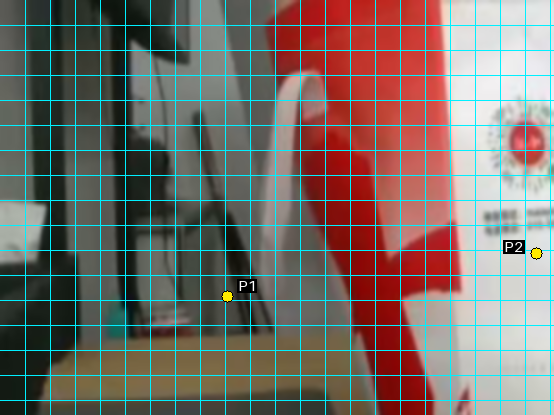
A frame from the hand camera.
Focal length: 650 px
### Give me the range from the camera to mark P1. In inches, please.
122.4 in

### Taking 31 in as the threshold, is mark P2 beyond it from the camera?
no

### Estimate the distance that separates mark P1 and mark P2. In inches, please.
109.5 in

